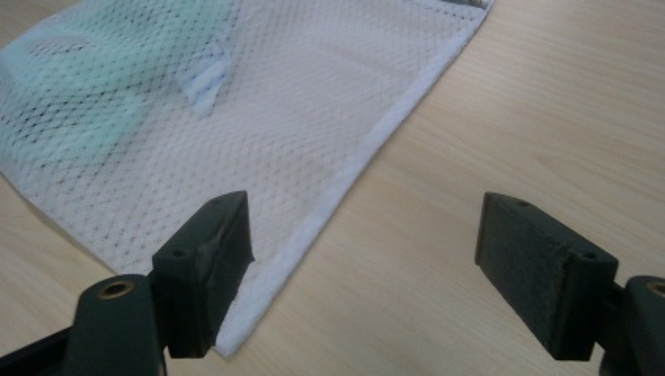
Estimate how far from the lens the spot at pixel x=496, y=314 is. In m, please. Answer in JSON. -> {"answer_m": 0.151}
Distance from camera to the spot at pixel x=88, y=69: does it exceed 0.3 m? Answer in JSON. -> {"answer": false}
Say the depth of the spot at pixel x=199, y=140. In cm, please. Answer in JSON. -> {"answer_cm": 21.2}
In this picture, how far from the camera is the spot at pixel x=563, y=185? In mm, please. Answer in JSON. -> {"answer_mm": 183}
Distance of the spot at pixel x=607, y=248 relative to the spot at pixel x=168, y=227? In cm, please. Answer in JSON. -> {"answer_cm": 22.2}
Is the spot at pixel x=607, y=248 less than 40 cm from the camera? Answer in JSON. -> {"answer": true}
